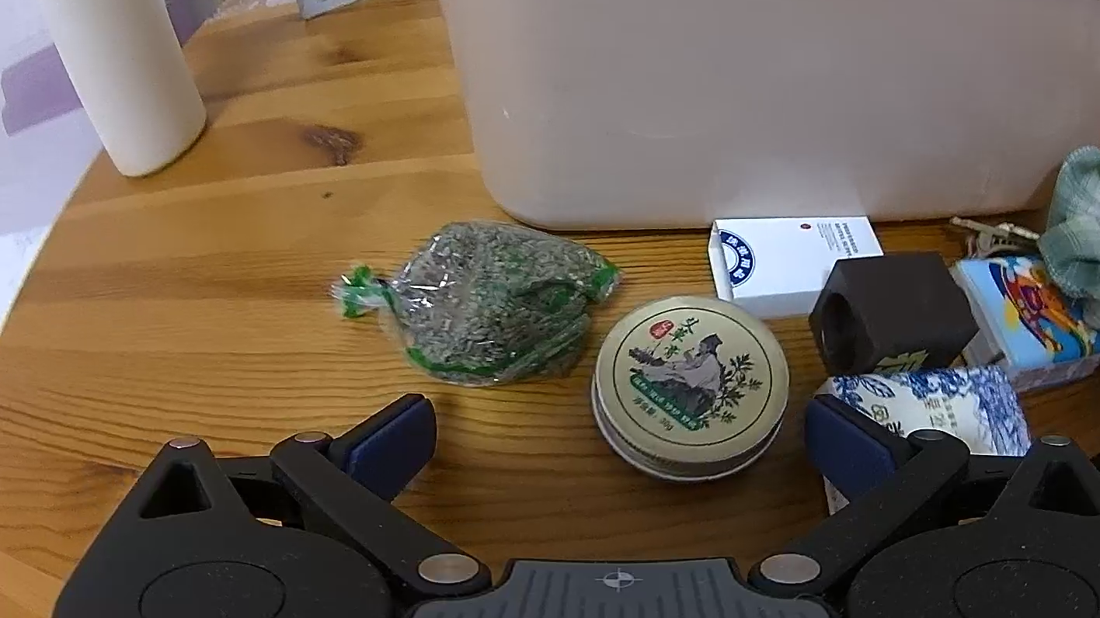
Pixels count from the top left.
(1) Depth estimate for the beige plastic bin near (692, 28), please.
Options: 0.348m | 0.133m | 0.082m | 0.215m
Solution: 0.133m
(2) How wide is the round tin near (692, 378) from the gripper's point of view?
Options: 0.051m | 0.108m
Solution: 0.051m
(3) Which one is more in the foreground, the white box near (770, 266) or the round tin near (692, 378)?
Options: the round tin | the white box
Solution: the round tin
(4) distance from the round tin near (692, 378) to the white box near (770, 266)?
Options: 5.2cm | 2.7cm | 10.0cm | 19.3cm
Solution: 5.2cm
